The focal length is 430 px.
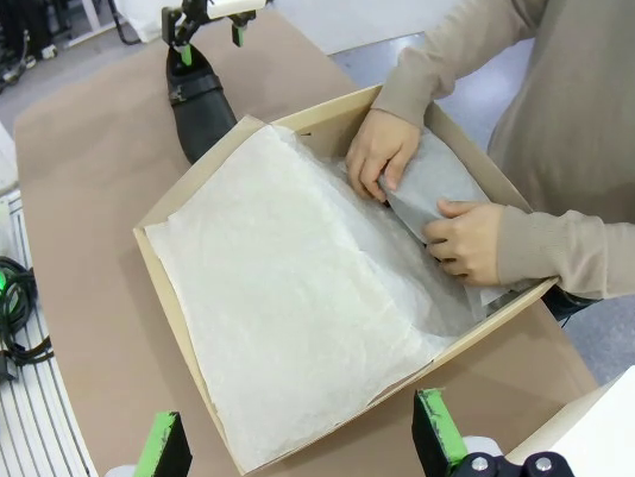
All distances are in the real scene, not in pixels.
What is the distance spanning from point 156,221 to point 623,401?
55.6 cm

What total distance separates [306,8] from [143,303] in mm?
1897

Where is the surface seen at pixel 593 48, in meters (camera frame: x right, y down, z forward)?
(0.297, -0.208, 0.367)

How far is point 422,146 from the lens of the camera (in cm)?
51.4

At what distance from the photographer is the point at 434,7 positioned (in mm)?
2090

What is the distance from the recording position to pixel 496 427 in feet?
1.352

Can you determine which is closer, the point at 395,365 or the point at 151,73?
the point at 395,365

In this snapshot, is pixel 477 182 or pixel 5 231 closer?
pixel 477 182

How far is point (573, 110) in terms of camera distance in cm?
42.0

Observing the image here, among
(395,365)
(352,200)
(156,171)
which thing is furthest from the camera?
(156,171)

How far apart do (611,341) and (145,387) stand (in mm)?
1409

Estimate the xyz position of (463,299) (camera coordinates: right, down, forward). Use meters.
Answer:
(0.166, 0.067, 0.471)

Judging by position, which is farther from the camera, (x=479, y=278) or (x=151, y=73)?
(x=151, y=73)

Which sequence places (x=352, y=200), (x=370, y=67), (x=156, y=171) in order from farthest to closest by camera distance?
1. (x=370, y=67)
2. (x=156, y=171)
3. (x=352, y=200)

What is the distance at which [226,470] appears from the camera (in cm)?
42.0

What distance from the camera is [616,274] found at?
1.146 ft

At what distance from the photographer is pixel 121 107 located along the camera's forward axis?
0.750 metres

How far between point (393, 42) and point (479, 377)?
6.315 feet

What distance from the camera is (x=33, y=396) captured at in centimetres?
52.4

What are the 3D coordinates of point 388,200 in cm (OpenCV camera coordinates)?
(8.3, -4.5, 50.2)

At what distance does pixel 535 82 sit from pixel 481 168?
13.8 cm

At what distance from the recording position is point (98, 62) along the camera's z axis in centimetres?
205.9

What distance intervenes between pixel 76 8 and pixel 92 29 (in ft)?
1.287
